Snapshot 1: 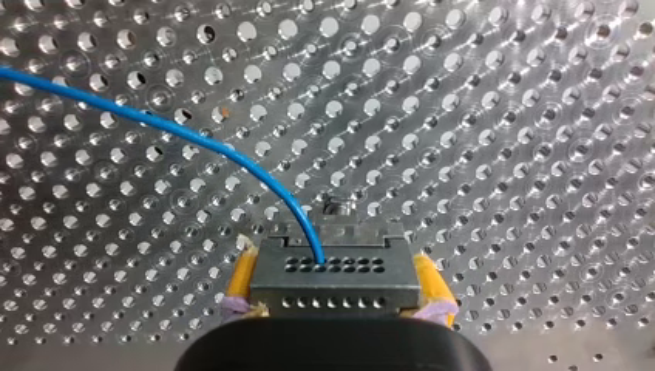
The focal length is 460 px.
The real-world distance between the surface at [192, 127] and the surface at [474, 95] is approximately 14.9 cm.
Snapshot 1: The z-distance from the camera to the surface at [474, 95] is 23.7 cm.
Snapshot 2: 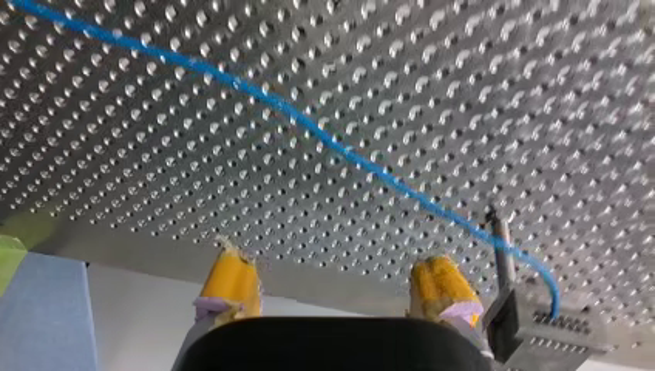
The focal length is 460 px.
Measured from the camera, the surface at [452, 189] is 34.6 cm away.
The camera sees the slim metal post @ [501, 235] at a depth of 34.0 cm.
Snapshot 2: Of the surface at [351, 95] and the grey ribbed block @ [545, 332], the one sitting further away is the surface at [351, 95].
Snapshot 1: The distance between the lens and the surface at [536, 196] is 26.2 cm.
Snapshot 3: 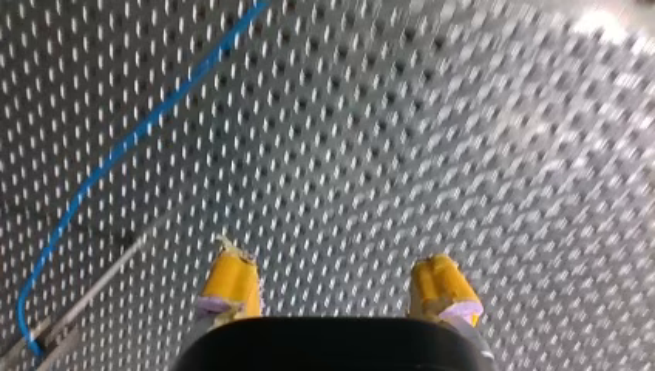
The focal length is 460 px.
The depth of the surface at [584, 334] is 38.3 cm.
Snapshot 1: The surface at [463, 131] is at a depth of 24.6 cm.
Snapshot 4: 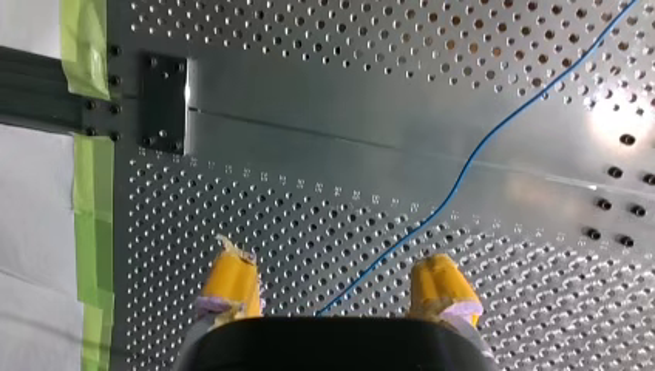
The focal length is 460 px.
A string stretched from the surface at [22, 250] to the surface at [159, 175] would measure 22.7 cm.
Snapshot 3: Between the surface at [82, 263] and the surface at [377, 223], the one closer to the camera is the surface at [377, 223].
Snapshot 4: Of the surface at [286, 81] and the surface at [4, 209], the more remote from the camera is the surface at [4, 209].
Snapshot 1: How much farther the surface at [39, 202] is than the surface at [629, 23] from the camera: 5.2 cm.
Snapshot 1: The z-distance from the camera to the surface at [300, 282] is 12.6 cm.
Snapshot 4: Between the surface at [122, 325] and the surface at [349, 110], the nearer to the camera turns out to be the surface at [349, 110].
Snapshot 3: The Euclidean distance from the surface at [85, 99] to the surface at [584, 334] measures 44.0 cm.
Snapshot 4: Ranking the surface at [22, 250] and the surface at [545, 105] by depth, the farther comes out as the surface at [22, 250].
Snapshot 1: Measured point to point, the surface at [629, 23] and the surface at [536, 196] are 9.5 cm apart.
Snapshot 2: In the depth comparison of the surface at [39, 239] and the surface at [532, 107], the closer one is the surface at [532, 107].
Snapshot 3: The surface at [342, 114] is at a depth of 33.3 cm.
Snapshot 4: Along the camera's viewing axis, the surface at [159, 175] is 51.5 cm out.
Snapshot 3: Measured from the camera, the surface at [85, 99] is 36.0 cm away.
